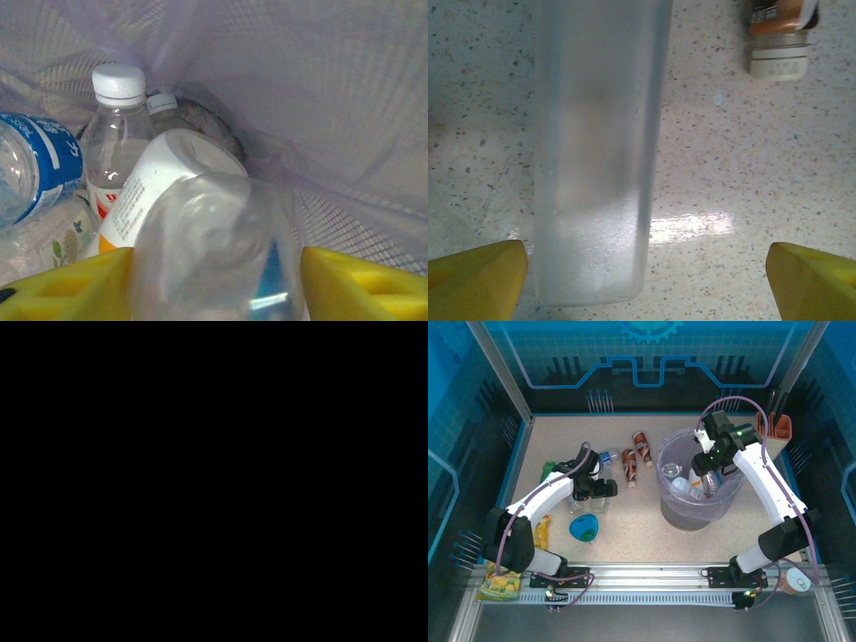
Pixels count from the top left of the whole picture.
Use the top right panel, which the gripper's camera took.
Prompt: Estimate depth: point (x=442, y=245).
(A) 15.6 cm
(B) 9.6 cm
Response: (A)

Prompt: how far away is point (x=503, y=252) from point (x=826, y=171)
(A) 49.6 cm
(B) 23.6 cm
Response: (B)

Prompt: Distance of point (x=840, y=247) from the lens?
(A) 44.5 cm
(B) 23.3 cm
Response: (B)

